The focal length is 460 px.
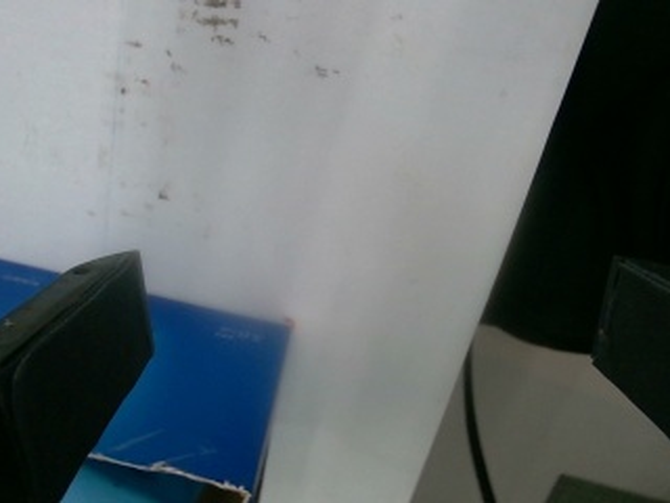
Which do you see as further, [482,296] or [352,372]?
[352,372]

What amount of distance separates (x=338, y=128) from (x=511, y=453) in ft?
3.395

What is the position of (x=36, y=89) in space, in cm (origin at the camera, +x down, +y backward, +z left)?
(-11.3, -30.9, 20.7)

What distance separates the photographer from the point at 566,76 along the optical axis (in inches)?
11.98

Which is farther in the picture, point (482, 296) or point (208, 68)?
point (482, 296)

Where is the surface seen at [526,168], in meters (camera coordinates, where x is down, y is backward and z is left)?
(-0.059, -0.324, -0.136)

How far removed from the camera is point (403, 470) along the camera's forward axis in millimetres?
410

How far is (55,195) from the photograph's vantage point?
0.333 m

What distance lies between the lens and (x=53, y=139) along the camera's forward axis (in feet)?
1.050

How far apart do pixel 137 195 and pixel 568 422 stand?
106.0cm

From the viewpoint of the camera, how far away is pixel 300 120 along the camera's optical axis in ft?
1.033

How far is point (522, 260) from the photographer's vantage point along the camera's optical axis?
0.474 metres

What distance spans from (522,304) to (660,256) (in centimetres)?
13.0

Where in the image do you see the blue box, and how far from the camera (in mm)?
[197,386], 272 mm

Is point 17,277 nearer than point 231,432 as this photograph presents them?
No

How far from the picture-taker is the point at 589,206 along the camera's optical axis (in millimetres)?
448

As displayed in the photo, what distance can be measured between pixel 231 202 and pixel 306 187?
0.186ft

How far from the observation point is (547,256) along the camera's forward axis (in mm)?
466
